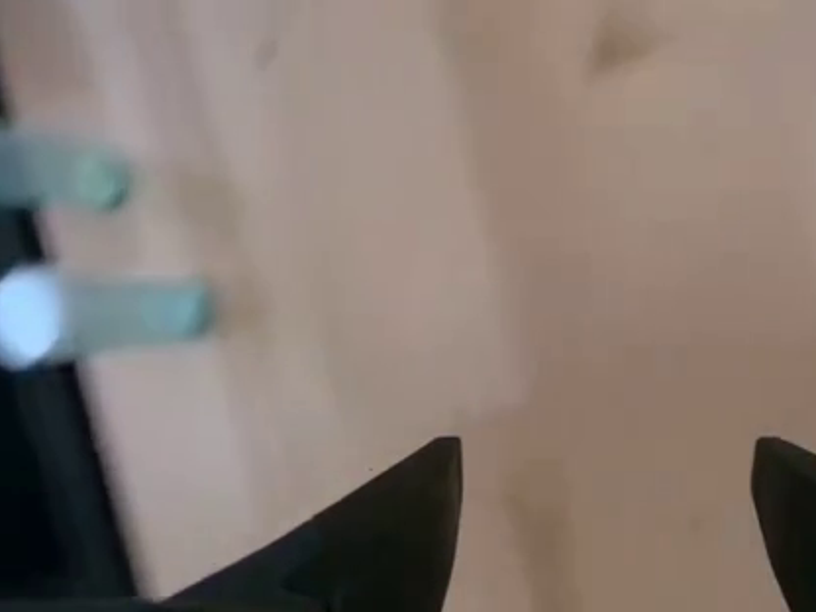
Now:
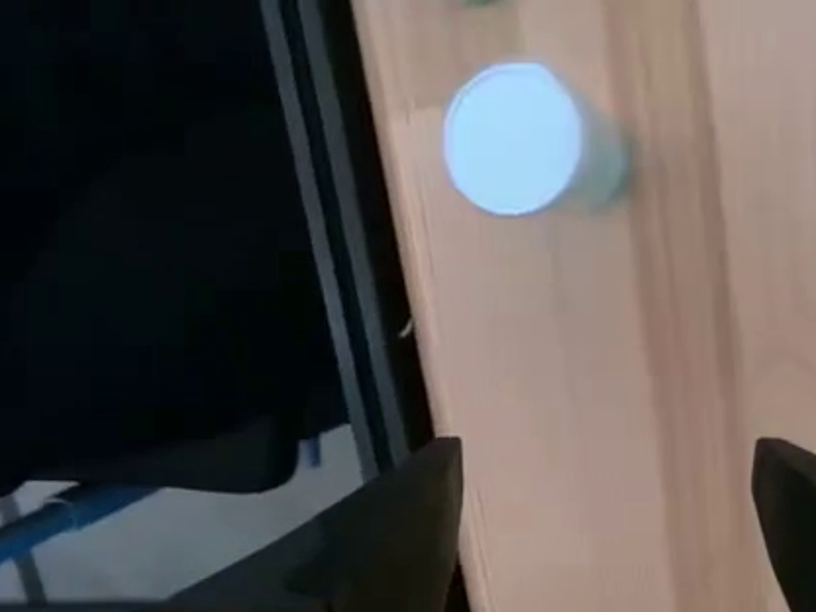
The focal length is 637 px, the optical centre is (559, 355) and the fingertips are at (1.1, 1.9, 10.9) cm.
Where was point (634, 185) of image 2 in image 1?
[220, 326]
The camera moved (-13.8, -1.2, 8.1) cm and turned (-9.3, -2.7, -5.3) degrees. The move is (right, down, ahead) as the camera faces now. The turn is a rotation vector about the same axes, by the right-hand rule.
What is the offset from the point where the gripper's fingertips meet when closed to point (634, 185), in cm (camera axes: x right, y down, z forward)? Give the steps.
In image 1: (220, 326)
Lens distortion: small
With the camera's turn undone = (220, 326) rotated by (9.3, 2.7, 5.3) degrees = (259, 193)
Shift in x = 259 - 634 = -375 px
Pixels from centre = 259 - 559 = -300 px
Depth = (focal length * move right - pixels from centre * move ahead) / shift = (637 * (-13.8) - (-300) * 8.1) / (-375) = (-8790.6 - (-2430)) / (-375) = -6360.6 / (-375) = 17.0 cm
Right of the camera = (x - centre x) * depth / focal length = (634 - 559) * 17.0 / 637 = 2.0 cm
Down from the camera = (y - centre y) * depth / focal length = (185 - 355) * 17.0 / 637 = -4.5 cm
From the fingertips = (right, down, depth) - fingertips = (2.0, -4.5, 17.0) - (1.1, 1.9, 10.9) = (0.9, -6.4, 6.1) cm
Between the fingers? no
